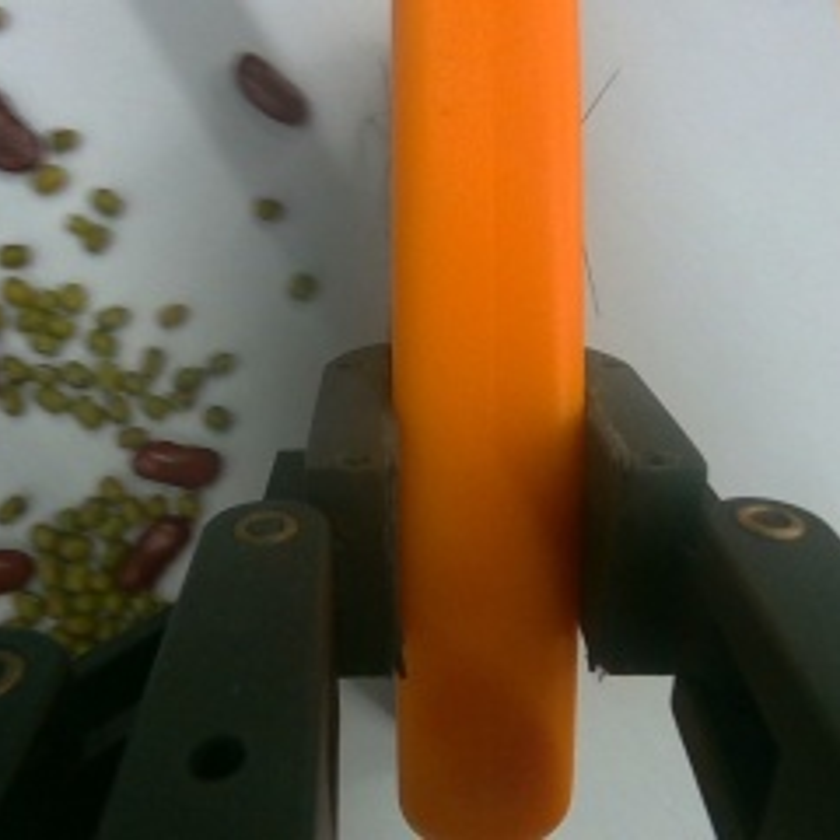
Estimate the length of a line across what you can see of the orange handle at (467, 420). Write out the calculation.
Real size ≈ 1.7 cm
Edges: (400, 420), (579, 420)
Size in pixels = 579 - 400 = 179 px
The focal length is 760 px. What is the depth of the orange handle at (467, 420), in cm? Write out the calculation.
Distance from the camera = focal length · real size / size in pixels = 760 · 1.7 / 179 = 7.2 cm
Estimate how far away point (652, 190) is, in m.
0.180
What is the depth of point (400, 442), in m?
0.073
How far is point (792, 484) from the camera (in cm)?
19.5
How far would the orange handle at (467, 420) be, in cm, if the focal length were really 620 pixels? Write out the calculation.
Distance from the camera = focal length · real size / size in pixels = 620 · 1.7 / 179 = 5.9 cm
